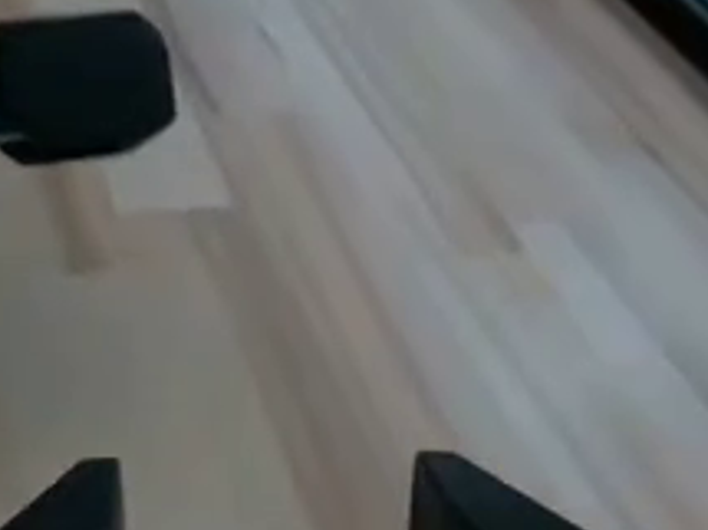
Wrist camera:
> distance the surface at 383,525 and the surface at 696,390
Tell me briefly.
Estimated: 127 mm.
> What distance separates the surface at 176,324 from the camera? Tell me briefly.
Estimated at 308 mm.
> Estimate the camera's range to the surface at 502,156. Tell me briefly.
Depth: 425 mm.
> Is the surface at 633,4 in front of the surface at 696,390, as seen from the camera? Yes or no?
no
> Which is closer to the camera if you compare the surface at 304,24 and the surface at 110,116? Tell me briefly.
The surface at 110,116.
> Find the distance between the surface at 383,525 and the camera. Tell me briefly.
Roughly 278 mm from the viewpoint.
